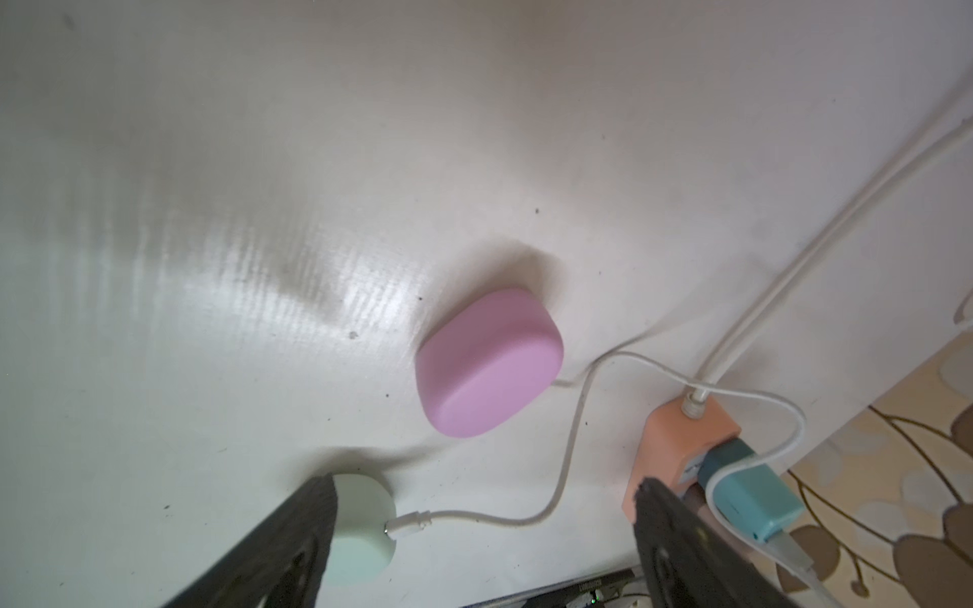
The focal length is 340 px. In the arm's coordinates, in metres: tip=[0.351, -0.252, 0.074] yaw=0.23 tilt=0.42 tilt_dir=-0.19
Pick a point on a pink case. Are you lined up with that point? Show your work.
Pink case: pixel (491, 359)
Spot straight below the gripper: (449, 401)
Error right in the picture ≈ 0.015 m
Error up in the picture ≈ 0.013 m
Picture right, in the arm's axes = (cos(yaw), sin(yaw)) = (cos(0.23), sin(0.23)) = (0.974, 0.228)
Picture up, in the arm's axes = (-sin(yaw), cos(yaw)) = (-0.228, 0.974)
Move = error right · picture right + error up · picture up = 0.015 · (0.974, 0.228) + 0.013 · (-0.228, 0.974) = (0.012, 0.016) m
Target = tip + move = (0.351, -0.252) + (0.012, 0.016) = (0.363, -0.236) m
Distance to move = √(0.012² + 0.016²) = 0.02000 m
Lined up (within 0.02 m)? 0.02000 ≥ 0.02, so no
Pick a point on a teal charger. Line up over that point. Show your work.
Teal charger: pixel (755, 499)
Spot straight below the gripper: (449, 401)
Error right in the picture ≈ 0.164 m
Error up in the picture ≈ -0.107 m
Picture right, in the arm's axes = (cos(yaw), sin(yaw)) = (cos(0.23), sin(0.23)) = (0.974, 0.228)
Picture up, in the arm's axes = (-sin(yaw), cos(yaw)) = (-0.228, 0.974)
Move = error right · picture right + error up · picture up = 0.164 · (0.974, 0.228) + (-0.107) · (-0.228, 0.974) = (0.184, -0.067) m
Target = tip + move = (0.351, -0.252) + (0.184, -0.067) = (0.535, -0.319) m
Distance to move = √(0.184² + (-0.067)²) = 0.196 m
Lined up to begin with (within 0.02 m)? 0.196 ≥ 0.02, so no
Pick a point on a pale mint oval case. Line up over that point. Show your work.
Pale mint oval case: pixel (363, 547)
Spot straight below the gripper: (449, 401)
Error right in the picture ≈ -0.045 m
Error up in the picture ≈ -0.075 m
Picture right, in the arm's axes = (cos(yaw), sin(yaw)) = (cos(0.23), sin(0.23)) = (0.974, 0.228)
Picture up, in the arm's axes = (-sin(yaw), cos(yaw)) = (-0.228, 0.974)
Move = error right · picture right + error up · picture up = -0.045 · (0.974, 0.228) + (-0.075) · (-0.228, 0.974) = (-0.027, -0.083) m
Target = tip + move = (0.351, -0.252) + (-0.027, -0.083) = (0.324, -0.335) m
Distance to move = √((-0.027)² + (-0.083)²) = 0.087 m
Lined up to begin with (within 0.02 m)? 0.087 ≥ 0.02, so no
